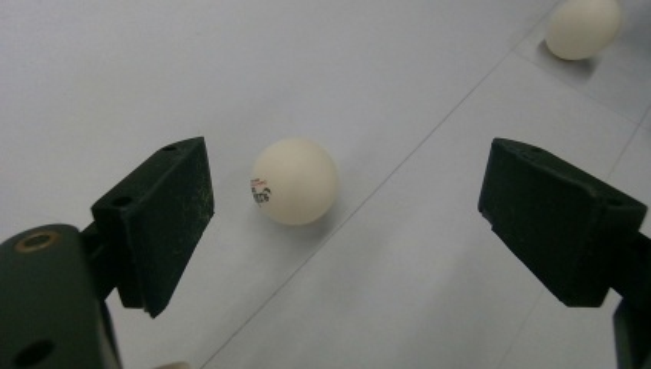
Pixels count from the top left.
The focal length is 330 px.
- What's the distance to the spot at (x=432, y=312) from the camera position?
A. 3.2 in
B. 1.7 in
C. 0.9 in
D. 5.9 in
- D.
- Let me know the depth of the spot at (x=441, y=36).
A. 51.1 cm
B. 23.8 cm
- B.
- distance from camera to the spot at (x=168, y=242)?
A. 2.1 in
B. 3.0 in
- B.
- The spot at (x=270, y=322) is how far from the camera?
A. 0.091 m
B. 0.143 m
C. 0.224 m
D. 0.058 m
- B.
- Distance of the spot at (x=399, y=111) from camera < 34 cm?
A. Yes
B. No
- A.
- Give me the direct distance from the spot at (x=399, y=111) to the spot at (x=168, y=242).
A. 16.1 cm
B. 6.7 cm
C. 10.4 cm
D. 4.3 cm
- A.
